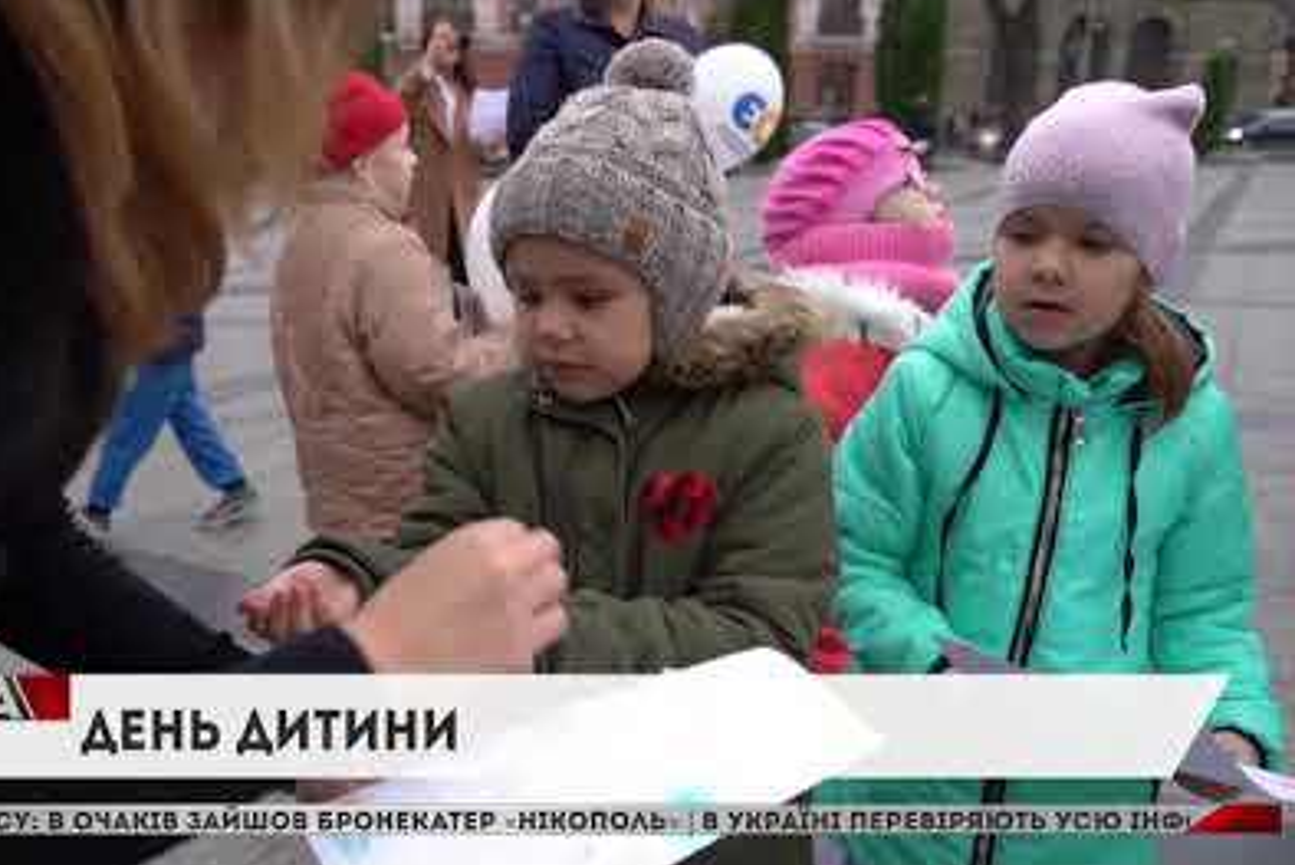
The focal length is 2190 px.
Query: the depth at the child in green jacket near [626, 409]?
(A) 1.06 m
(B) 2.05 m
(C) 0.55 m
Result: B
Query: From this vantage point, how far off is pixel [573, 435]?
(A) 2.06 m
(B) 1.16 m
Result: A
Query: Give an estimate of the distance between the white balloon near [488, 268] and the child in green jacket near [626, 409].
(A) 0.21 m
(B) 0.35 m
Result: B
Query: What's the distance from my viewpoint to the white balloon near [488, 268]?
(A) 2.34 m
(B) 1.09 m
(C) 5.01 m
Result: A
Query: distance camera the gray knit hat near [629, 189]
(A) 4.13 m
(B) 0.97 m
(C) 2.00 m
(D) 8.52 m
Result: C
